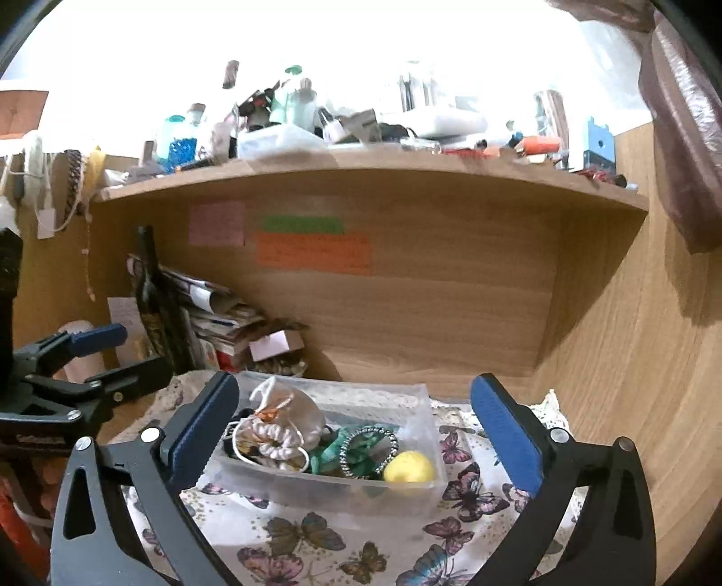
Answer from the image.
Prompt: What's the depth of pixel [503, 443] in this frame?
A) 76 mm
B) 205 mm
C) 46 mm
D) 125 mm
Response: A

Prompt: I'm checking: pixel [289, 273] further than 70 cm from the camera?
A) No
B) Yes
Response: A

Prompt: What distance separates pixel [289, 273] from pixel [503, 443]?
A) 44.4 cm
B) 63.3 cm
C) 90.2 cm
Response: A

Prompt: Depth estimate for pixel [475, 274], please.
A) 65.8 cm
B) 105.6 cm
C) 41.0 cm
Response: C

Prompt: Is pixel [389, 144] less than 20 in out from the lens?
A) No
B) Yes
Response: B

